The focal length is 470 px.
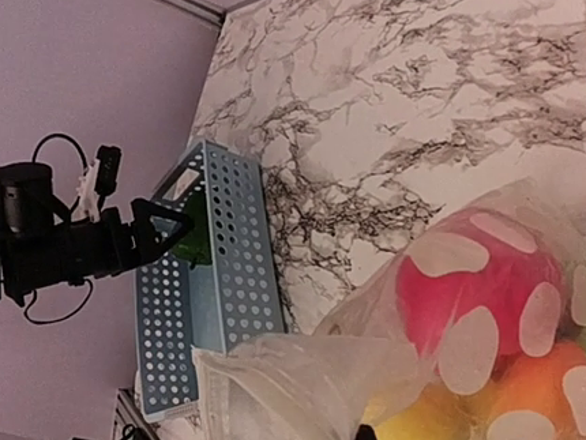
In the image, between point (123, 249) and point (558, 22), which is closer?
point (558, 22)

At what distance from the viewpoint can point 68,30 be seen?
688mm

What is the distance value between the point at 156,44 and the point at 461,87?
60.7cm

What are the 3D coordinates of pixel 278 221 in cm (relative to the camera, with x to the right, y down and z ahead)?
(-1.6, 0.2, 52.2)

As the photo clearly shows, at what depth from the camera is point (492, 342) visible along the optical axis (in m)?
0.15

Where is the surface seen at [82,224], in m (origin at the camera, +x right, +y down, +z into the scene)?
(-0.222, 0.005, 0.464)

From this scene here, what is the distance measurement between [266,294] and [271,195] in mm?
122

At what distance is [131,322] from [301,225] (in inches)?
19.50

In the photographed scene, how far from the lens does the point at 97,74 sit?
73.0 cm

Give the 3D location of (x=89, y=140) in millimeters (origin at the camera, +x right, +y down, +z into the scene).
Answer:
(-347, -132, 742)

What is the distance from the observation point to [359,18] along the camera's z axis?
0.48m

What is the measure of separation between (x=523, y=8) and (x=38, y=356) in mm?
859

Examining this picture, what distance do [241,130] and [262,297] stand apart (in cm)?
25.6

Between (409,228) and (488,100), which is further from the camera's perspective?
(409,228)

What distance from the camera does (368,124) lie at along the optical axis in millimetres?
439

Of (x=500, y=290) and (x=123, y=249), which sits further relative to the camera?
(x=123, y=249)

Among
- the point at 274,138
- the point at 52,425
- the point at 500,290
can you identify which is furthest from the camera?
the point at 52,425

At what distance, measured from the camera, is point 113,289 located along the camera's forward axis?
80.3 centimetres

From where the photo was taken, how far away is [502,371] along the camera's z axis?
0.15 meters

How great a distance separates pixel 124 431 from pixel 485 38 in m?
0.75

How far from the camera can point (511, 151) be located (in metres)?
0.32

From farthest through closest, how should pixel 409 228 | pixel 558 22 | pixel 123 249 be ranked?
pixel 123 249, pixel 409 228, pixel 558 22

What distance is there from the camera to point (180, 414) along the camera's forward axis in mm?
465
